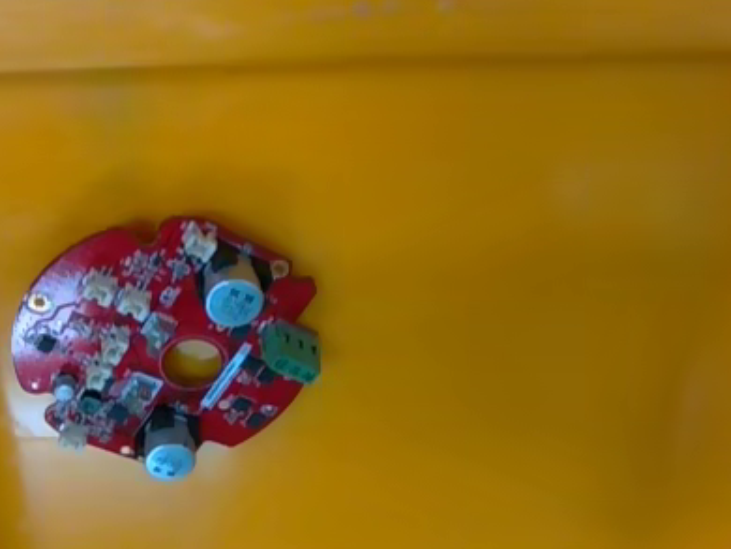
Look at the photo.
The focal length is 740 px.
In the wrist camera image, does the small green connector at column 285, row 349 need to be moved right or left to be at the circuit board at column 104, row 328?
Left.
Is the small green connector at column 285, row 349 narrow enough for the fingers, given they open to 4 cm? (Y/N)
Y.
